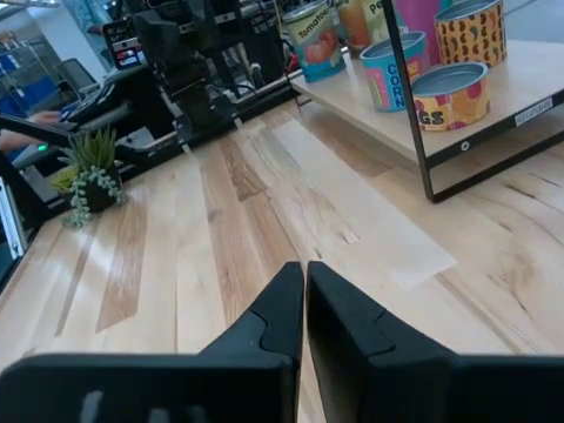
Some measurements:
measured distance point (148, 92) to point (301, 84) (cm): 55.4
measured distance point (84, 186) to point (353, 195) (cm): 43.7
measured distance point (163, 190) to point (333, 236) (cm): 34.4
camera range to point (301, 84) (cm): 60.4
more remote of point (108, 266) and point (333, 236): point (108, 266)
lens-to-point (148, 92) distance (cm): 99.0
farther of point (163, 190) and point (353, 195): point (163, 190)
